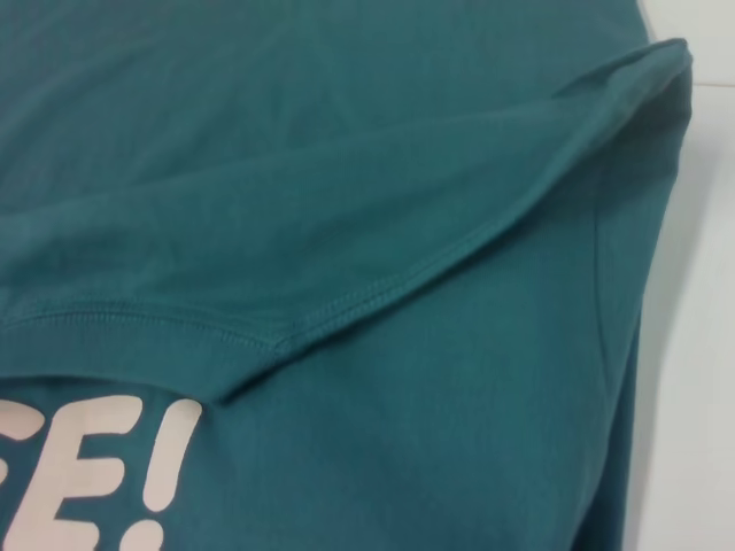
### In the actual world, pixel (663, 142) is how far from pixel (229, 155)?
17 cm

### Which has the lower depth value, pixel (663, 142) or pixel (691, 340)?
pixel (691, 340)

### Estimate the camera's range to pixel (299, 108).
31 cm

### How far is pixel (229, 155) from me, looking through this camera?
30 cm

